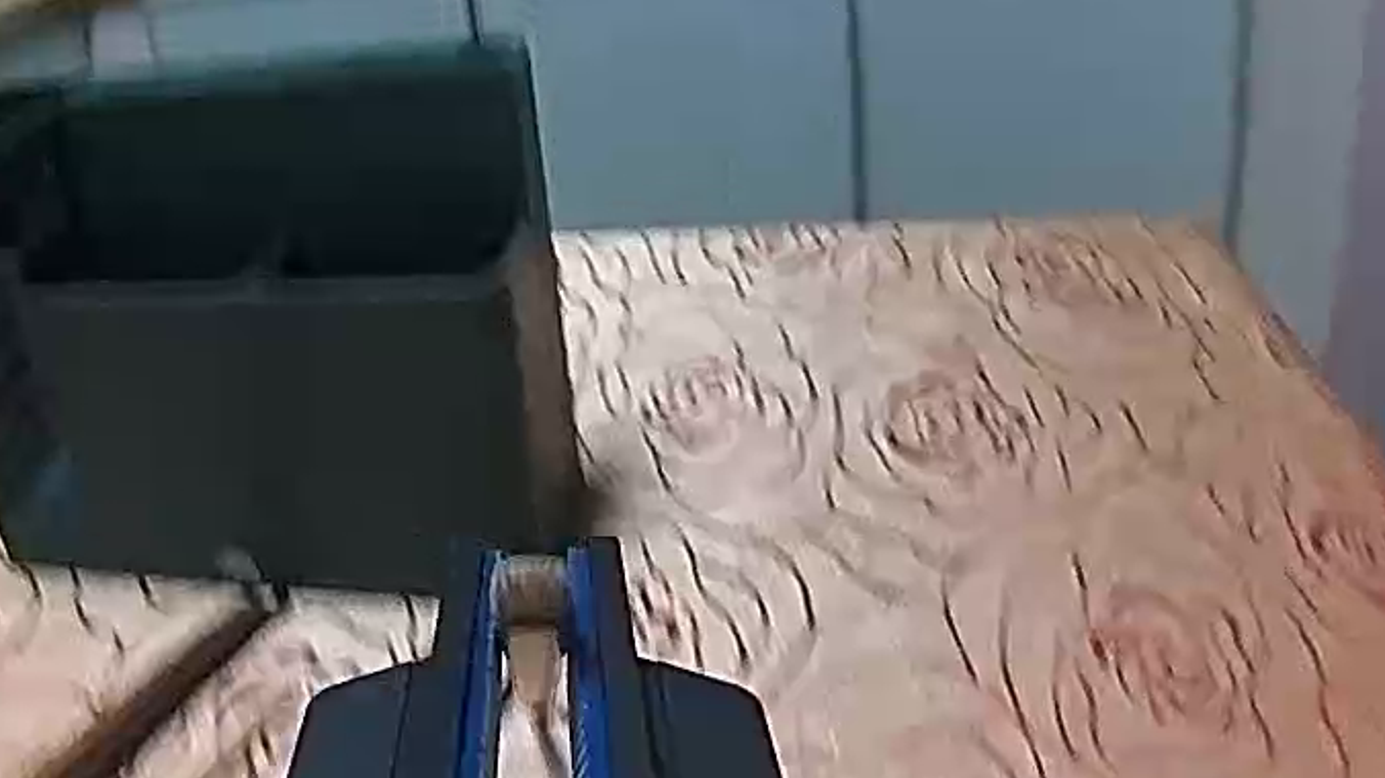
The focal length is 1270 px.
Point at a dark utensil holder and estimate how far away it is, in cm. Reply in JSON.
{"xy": [240, 322], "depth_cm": 36.2}
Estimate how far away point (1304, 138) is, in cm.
91.2
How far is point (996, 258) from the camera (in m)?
0.57
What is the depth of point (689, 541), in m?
0.41
